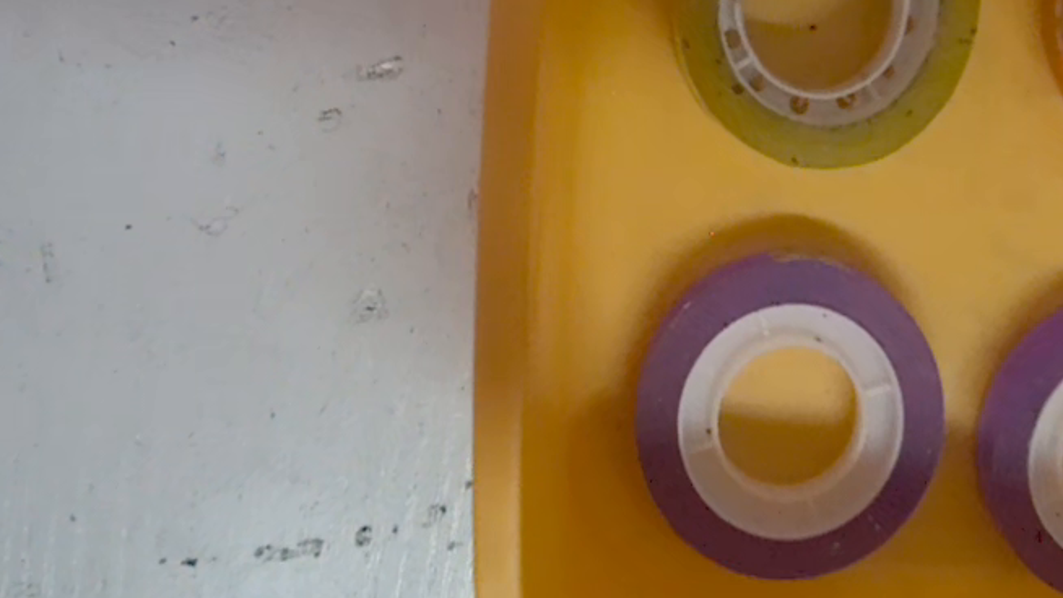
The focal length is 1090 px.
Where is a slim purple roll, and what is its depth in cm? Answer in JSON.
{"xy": [754, 283], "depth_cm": 18.7}
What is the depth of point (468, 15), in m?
0.18
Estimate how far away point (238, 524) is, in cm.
19.3
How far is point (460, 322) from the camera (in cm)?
19.1
